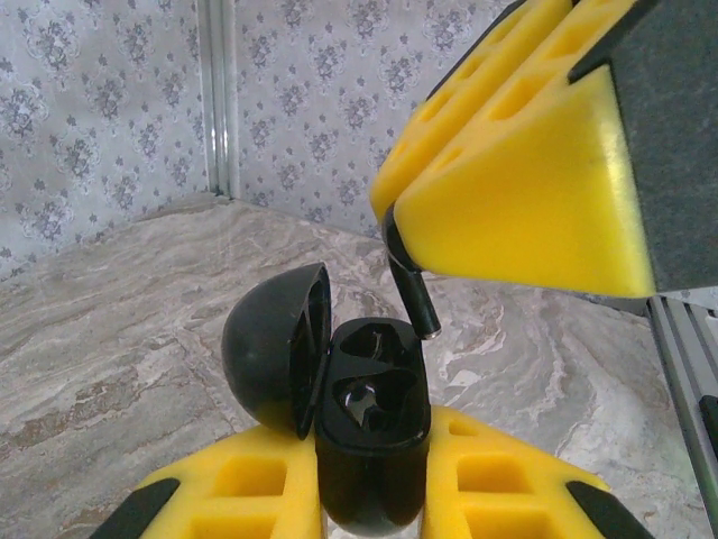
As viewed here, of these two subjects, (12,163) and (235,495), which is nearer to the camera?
(235,495)

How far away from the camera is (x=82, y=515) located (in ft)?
0.931

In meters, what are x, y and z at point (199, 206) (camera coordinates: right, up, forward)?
(-0.265, 0.103, 0.703)

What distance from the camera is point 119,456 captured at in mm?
322

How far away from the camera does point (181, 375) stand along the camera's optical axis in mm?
396

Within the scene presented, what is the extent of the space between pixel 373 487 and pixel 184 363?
0.384 meters

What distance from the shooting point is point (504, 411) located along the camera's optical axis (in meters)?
0.404

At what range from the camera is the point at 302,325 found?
0.076 meters

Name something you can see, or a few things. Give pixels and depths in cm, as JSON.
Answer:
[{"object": "black charging case", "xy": [373, 432], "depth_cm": 7.1}]

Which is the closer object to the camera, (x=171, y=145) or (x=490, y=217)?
(x=490, y=217)

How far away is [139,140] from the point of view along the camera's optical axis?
63.5 centimetres

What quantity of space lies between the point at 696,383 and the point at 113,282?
2.151 ft

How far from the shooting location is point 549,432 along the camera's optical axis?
388mm

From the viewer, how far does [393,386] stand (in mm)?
86

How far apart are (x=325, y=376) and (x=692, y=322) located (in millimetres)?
660

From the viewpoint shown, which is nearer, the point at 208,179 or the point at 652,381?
the point at 652,381

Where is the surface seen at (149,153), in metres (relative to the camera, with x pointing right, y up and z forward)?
(-0.323, 0.176, 0.659)

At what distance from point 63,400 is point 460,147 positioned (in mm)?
409
